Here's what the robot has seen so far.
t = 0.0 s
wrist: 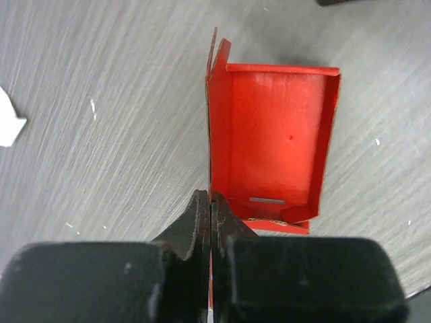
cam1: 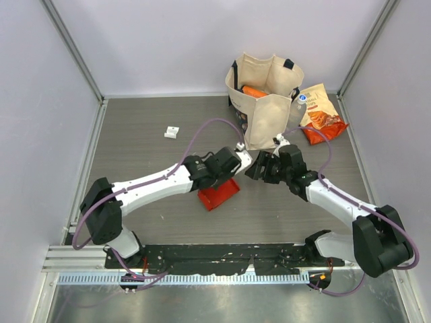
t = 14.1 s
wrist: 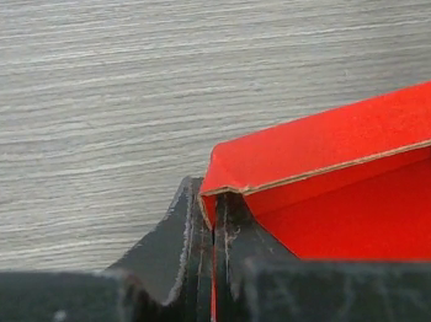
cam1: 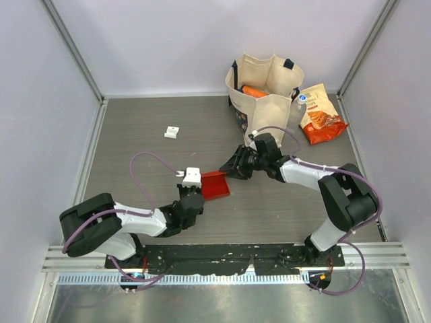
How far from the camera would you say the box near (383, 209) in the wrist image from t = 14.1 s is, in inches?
I'd estimate 8.2 inches.

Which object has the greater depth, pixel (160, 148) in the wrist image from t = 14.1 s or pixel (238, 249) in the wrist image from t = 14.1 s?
Pixel (160, 148) in the wrist image from t = 14.1 s is the more distant one.

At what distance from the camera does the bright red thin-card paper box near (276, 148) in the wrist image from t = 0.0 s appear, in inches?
I'd say 9.2 inches.

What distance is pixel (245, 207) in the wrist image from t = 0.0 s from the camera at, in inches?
Estimated at 10.0 inches.

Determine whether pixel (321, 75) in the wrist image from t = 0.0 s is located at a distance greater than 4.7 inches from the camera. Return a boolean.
True

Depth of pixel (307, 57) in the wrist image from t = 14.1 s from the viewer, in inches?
Around 10.0 inches.

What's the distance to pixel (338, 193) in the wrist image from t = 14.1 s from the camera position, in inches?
It's about 8.4 inches away.

